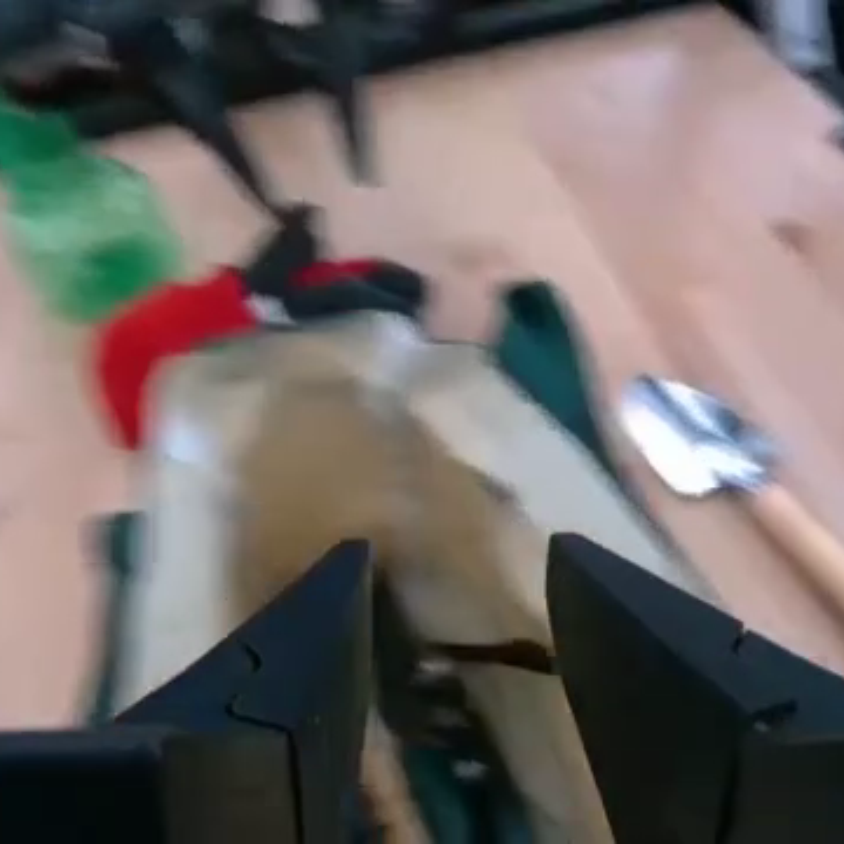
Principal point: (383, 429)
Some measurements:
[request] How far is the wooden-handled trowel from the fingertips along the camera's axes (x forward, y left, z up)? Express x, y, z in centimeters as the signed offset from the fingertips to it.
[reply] (22.3, -13.3, 0.8)
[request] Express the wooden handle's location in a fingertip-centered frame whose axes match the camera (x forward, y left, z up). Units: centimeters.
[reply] (17.3, -16.0, -3.5)
